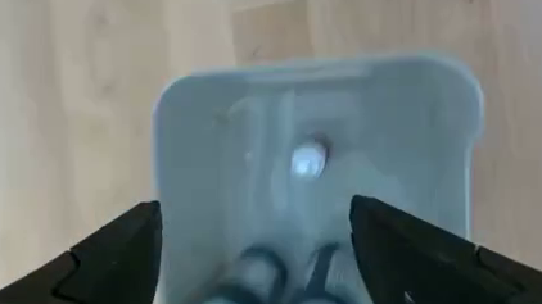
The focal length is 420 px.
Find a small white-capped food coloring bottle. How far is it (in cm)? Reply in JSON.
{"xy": [310, 162], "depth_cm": 24.0}
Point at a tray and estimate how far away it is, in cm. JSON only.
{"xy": [185, 158], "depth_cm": 22.6}
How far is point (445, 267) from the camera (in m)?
0.07
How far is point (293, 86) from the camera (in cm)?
24.4
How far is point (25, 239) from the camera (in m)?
0.33
